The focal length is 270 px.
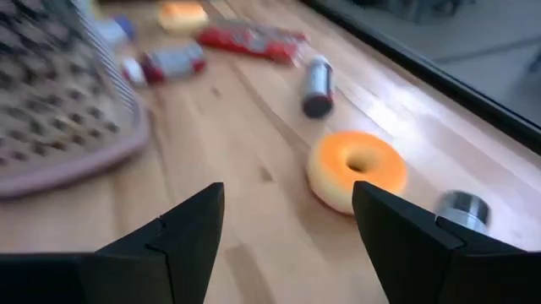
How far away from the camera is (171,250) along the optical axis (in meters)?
0.062

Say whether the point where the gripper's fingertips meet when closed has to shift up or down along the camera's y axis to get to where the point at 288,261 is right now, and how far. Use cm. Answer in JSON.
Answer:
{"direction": "down", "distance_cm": 6.1}

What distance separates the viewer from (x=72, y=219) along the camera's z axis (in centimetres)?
20.8

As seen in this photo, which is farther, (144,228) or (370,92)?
(370,92)

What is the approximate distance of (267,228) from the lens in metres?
0.213

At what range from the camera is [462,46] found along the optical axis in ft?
8.458

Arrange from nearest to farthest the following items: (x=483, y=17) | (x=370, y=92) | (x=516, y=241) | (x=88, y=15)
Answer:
(x=88, y=15) → (x=516, y=241) → (x=370, y=92) → (x=483, y=17)

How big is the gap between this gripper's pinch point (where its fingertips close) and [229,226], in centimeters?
11.8

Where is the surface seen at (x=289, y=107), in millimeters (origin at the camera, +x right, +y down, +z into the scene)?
(24, -50, 326)

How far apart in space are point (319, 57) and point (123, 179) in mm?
322

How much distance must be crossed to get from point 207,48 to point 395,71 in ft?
0.931

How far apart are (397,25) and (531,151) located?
3100 mm

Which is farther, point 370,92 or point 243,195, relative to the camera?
point 370,92

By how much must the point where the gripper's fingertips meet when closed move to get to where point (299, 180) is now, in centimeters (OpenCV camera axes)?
(1.7, 0.9, 14.0)

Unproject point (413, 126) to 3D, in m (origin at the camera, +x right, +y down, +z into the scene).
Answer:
(0.165, -0.027, 0.313)

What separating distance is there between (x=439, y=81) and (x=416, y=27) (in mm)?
3067

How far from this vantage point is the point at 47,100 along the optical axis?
7.28 inches

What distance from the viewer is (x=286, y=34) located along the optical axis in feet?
1.439

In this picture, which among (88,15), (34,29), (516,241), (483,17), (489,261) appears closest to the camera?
(489,261)

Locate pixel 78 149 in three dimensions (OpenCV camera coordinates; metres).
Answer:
(-0.149, -0.001, 0.213)

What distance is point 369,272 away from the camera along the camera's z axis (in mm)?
193

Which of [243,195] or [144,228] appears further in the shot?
[243,195]

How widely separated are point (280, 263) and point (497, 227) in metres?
0.183

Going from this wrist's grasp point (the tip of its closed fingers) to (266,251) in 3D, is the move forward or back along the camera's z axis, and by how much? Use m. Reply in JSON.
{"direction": "forward", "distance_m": 0.091}

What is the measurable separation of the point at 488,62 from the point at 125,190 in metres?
3.083

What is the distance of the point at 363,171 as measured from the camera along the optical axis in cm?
22.8

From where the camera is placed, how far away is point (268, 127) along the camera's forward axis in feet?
0.980
